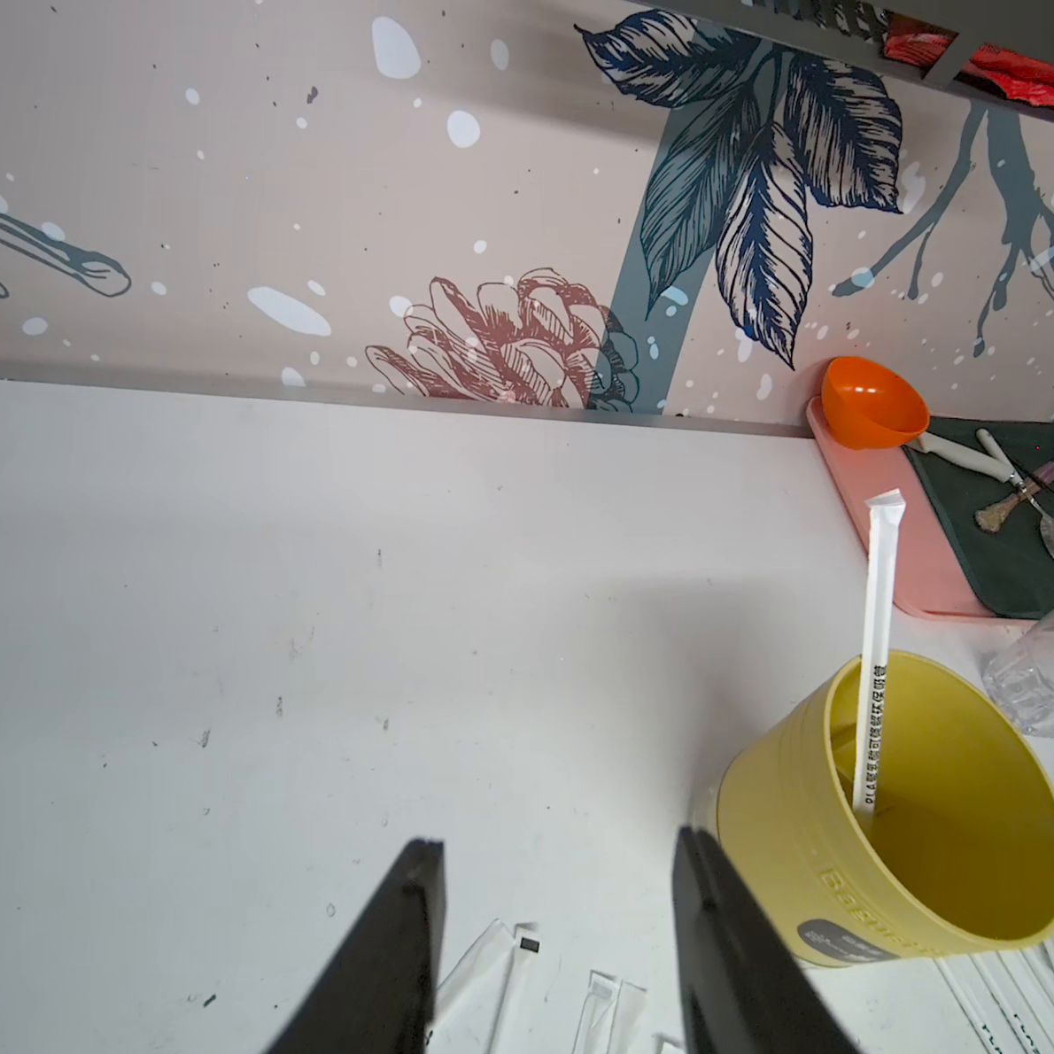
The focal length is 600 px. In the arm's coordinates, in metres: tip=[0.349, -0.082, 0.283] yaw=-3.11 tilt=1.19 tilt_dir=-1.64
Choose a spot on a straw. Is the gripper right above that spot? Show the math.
Straw: pixel (882, 507)
Spot straight below the gripper: (428, 1002)
Gap right in the image ≈ 0.152 m
Gap up in the image ≈ 0.143 m
Image right, in the arm's axes = (cos(yaw), sin(yaw)) = (cos(-3.11), sin(-3.11)) = (-1.000, -0.032)
Image up, in the arm's axes = (-sin(yaw), cos(yaw)) = (0.032, -1.000)
Move = gap right × image right + gap up × image up = 0.152 × (-1.000, -0.032) + 0.143 × (0.032, -1.000) = (-0.147, -0.148) m
Goal = tip + move = (0.349, -0.082) + (-0.147, -0.148) = (0.202, -0.230) m
Length of the move = √((-0.147)² + (-0.148)²) = 0.209 m
Lined up (within 0.02 m)? 0.209 ≥ 0.02, so no
